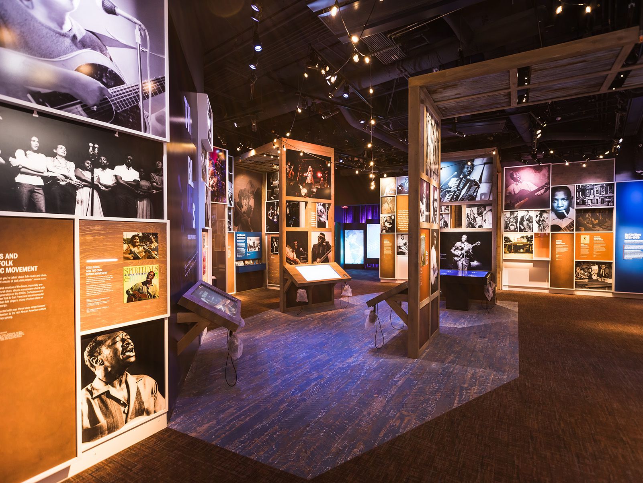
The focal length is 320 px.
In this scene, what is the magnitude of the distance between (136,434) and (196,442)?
1.64 ft

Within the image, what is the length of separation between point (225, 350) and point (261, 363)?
90cm

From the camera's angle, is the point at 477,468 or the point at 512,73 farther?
the point at 512,73

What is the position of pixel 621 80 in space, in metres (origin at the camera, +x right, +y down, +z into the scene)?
(3.99, -2.13, 4.04)

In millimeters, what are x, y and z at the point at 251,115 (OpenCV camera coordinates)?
(-1706, -3116, 7968)

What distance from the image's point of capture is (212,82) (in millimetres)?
7092

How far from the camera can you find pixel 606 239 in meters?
9.13

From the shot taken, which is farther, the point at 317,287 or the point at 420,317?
the point at 317,287

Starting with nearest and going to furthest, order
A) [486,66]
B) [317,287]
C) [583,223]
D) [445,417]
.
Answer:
[445,417] → [486,66] → [317,287] → [583,223]

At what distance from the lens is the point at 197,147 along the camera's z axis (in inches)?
194

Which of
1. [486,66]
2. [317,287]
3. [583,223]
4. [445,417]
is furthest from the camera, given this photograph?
[583,223]

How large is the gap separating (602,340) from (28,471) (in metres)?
7.19

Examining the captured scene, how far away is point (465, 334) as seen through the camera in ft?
18.3

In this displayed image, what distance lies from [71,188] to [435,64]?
19.6 ft

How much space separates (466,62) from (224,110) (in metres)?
5.86

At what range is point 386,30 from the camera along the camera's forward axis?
188 inches

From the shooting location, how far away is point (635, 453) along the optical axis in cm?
235

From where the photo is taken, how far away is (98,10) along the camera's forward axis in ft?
7.68

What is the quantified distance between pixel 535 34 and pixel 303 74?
4.16 meters

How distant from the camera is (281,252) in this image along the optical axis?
23.9 feet

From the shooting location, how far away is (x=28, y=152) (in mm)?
2070

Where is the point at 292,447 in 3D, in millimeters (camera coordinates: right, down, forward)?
(-228, 1656, 2575)
